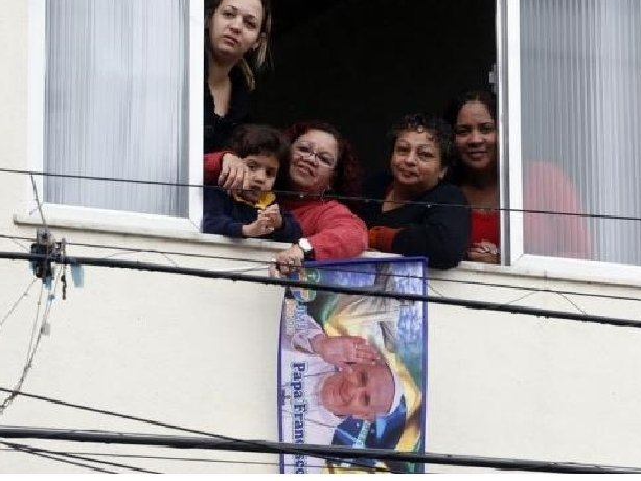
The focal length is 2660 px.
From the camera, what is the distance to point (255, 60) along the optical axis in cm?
1693

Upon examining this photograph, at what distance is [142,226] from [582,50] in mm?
3327

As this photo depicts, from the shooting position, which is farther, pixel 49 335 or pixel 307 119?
pixel 307 119

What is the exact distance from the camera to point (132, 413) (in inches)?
606

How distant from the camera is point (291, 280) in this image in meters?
15.7

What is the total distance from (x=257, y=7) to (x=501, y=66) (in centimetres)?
164

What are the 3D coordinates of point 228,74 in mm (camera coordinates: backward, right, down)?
(-16805, -582, -1048)

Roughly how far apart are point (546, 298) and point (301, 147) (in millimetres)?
1805

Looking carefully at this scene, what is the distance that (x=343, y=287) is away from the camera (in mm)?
15749

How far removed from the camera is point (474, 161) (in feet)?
56.8

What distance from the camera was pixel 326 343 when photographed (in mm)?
15905

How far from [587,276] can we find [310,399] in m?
2.16

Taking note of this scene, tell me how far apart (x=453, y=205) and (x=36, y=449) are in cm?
316

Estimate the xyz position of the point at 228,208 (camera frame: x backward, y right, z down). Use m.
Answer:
(-16.16, -0.56, -0.19)

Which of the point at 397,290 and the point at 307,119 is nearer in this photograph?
the point at 397,290

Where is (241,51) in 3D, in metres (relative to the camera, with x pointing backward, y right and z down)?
(-16.66, -0.50, -1.18)

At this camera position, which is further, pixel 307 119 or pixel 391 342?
pixel 307 119

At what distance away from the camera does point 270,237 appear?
52.8ft

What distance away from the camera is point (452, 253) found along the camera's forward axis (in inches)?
640

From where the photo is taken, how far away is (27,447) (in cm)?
1496

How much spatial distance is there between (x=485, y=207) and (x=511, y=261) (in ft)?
1.33

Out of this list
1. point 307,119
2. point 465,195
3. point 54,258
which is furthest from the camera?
point 307,119

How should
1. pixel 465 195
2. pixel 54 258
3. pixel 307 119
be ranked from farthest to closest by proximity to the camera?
pixel 307 119 → pixel 465 195 → pixel 54 258
